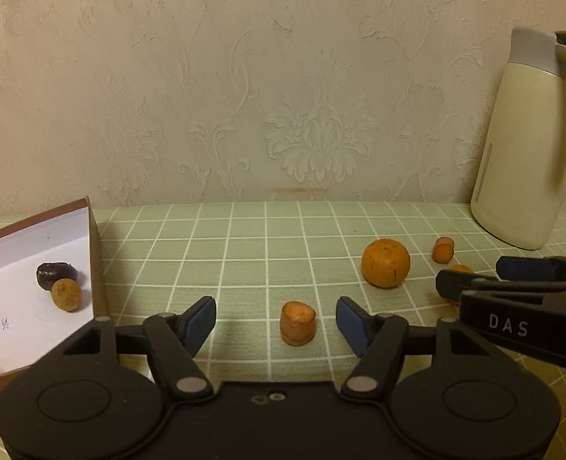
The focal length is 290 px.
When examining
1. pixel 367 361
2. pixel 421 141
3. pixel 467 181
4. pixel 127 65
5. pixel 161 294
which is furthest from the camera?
pixel 467 181

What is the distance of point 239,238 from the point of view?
28.2cm

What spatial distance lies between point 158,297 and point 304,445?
19.7 cm

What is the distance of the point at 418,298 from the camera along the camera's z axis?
0.214 metres

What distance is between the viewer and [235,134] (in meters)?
0.327

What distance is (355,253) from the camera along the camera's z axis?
0.870 feet

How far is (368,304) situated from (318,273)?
52 mm

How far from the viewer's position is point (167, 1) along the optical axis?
0.761ft

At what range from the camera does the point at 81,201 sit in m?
0.259

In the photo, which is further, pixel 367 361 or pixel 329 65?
pixel 329 65

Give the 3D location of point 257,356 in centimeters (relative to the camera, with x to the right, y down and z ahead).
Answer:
(-1.6, 8.0, 17.1)

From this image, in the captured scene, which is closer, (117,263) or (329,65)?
(117,263)

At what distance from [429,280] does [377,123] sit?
0.203m

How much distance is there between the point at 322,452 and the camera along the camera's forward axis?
0.134 feet

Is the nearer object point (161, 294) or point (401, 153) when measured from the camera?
point (161, 294)

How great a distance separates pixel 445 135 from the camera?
0.337 m

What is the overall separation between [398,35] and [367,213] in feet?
0.744

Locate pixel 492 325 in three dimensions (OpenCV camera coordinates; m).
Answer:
(0.085, 0.038, 0.089)

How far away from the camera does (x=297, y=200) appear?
1.235ft

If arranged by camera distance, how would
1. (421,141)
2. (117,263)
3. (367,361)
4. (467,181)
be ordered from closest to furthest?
(367,361), (117,263), (421,141), (467,181)

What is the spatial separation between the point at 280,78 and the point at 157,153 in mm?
176

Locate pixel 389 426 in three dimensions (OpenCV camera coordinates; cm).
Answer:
(2.2, 4.0, 4.6)

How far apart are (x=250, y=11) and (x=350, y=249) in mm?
279
